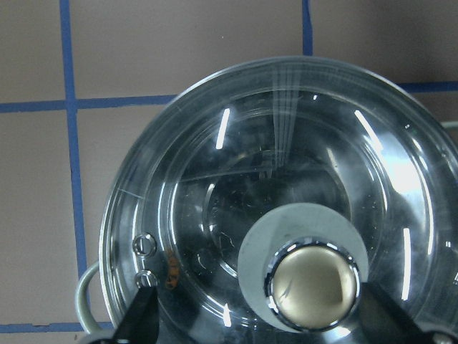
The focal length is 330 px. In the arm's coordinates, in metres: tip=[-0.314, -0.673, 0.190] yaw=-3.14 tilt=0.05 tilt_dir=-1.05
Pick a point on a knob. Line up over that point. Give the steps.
Knob: pixel (312, 287)
Spot straight below the gripper: (256, 291)
Gap right in the picture ~ 0.024 m
Gap up in the picture ~ 0.009 m
Picture right, in the arm's axes = (cos(yaw), sin(yaw)) = (cos(-3.14), sin(-3.14)) = (-1.000, -0.002)
Picture up, in the arm's axes = (-sin(yaw), cos(yaw)) = (0.002, -1.000)
Move = gap right * picture right + gap up * picture up = 0.024 * (-1.000, -0.002) + 0.009 * (0.002, -1.000) = (-0.024, -0.009) m
New position = tip + move = (-0.314, -0.673) + (-0.024, -0.009) = (-0.338, -0.682) m
Distance to move = sqrt((-0.024)**2 + (-0.009)**2) = 0.026 m
Lined up to begin with (within 0.02 m)? 0.026 >= 0.02, so no
